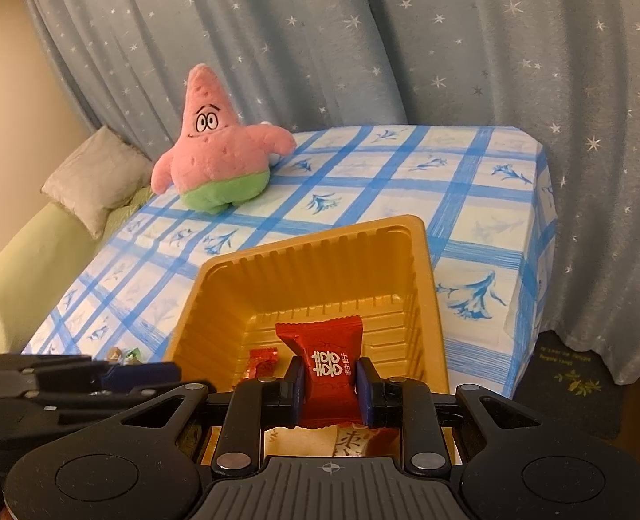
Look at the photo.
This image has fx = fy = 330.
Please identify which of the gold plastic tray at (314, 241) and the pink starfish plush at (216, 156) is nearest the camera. The gold plastic tray.
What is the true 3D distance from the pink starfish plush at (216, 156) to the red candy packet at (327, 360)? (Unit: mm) Approx. 417 mm.
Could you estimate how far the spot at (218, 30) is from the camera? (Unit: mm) Approx. 675 mm.
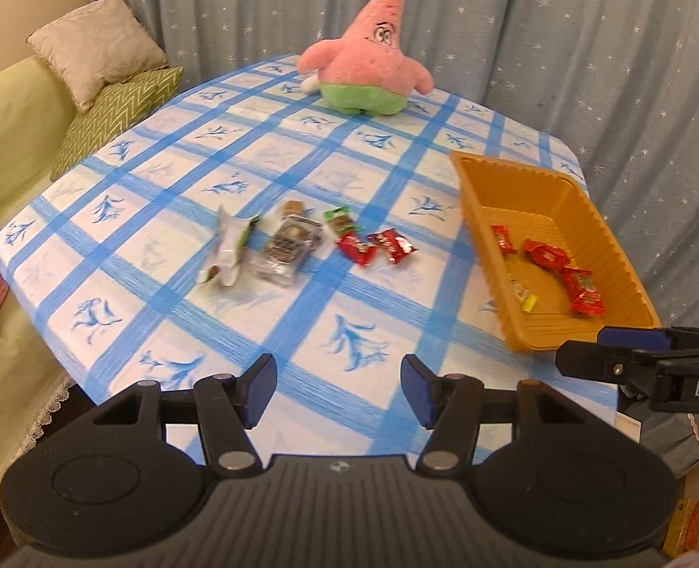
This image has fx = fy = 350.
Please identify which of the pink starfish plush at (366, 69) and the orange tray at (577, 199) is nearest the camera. The orange tray.
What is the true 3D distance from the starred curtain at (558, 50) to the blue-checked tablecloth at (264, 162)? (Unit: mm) Approx. 752 mm.
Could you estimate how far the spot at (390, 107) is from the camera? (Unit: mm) Approx. 557 mm.
